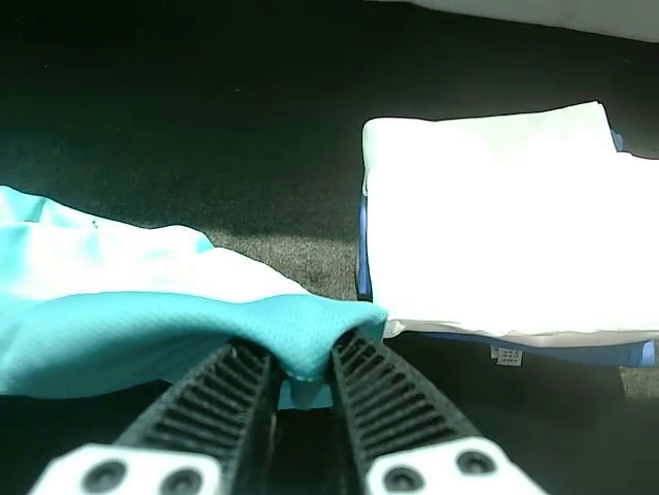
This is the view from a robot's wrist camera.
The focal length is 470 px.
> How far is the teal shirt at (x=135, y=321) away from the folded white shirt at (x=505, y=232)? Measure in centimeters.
20.2
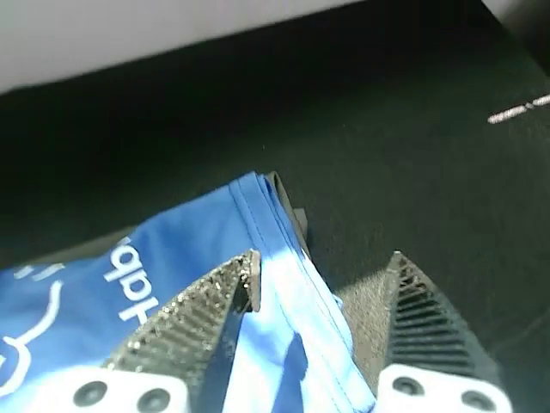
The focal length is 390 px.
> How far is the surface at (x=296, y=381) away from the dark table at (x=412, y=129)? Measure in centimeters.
20.1
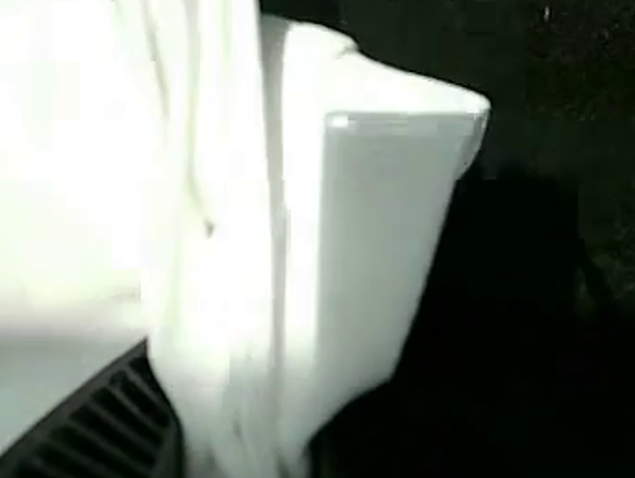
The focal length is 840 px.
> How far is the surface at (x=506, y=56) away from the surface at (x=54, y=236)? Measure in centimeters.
8.9
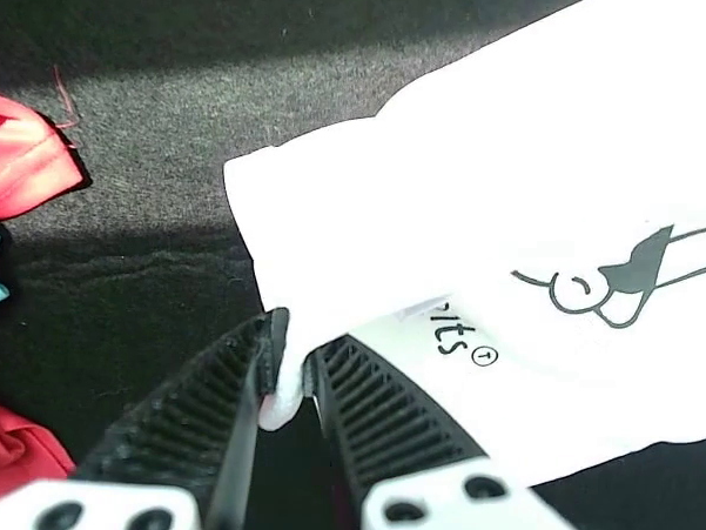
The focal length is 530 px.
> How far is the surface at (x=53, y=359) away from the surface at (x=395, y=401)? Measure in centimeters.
19.0
